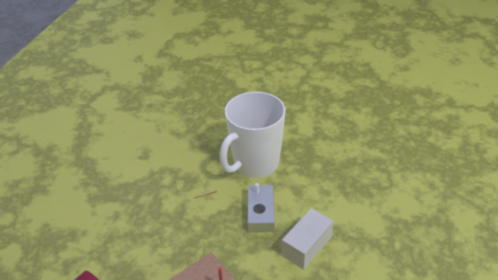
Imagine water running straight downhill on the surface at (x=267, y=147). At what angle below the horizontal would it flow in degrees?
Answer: 86 degrees
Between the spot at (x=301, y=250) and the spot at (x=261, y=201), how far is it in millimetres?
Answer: 105 mm
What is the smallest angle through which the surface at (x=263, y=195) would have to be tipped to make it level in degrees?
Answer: 1 degree
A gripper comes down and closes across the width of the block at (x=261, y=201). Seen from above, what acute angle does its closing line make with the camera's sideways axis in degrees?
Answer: 2 degrees
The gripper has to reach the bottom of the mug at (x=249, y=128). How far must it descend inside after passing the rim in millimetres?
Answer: 99 mm
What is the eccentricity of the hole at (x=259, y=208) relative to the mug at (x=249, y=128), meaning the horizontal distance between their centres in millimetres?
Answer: 113 mm
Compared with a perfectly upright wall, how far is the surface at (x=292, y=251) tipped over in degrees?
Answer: 1 degree
